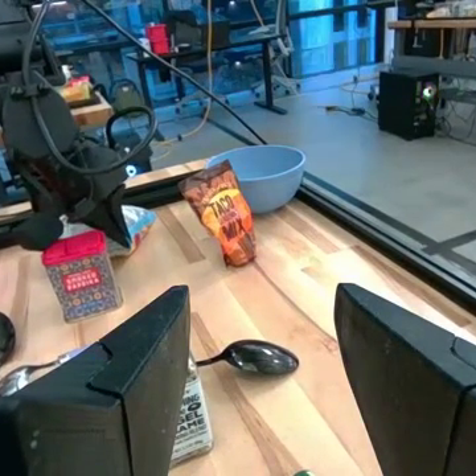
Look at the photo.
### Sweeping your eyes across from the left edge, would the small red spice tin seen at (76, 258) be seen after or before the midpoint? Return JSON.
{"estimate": "before"}

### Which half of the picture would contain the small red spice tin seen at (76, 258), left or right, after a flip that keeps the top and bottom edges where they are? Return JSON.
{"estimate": "right"}

